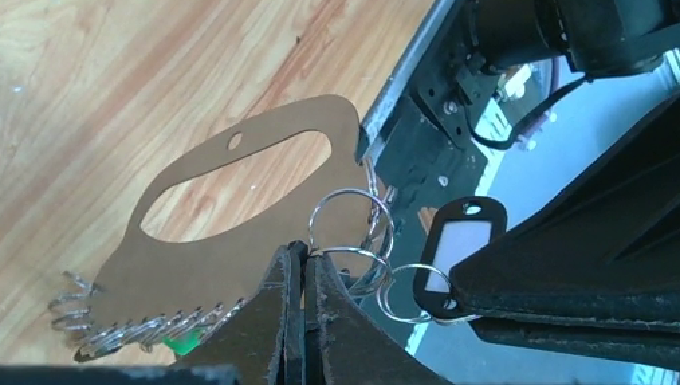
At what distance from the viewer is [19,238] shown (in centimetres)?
24.0

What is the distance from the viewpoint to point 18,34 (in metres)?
0.242

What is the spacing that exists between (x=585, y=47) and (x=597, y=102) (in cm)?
25.9

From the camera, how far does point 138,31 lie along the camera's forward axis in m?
0.280

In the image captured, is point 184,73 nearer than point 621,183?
No

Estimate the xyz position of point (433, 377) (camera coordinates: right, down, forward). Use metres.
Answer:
(0.012, 0.024, 0.075)

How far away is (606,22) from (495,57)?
95mm

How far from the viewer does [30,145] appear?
0.803 ft

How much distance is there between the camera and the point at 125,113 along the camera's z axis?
0.901 feet

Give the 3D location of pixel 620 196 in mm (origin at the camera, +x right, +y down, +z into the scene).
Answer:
(69, 1, 147)

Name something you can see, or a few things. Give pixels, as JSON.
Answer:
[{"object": "keys", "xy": [132, 327]}, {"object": "thin keyring", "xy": [349, 216]}]

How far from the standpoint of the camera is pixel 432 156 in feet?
1.395

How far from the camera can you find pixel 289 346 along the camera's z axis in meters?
0.085

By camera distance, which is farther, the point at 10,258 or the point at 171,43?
the point at 171,43

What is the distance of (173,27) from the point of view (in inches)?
11.56

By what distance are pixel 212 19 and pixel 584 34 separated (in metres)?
0.233

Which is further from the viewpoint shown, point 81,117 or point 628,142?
point 81,117

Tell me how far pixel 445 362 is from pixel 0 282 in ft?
1.006
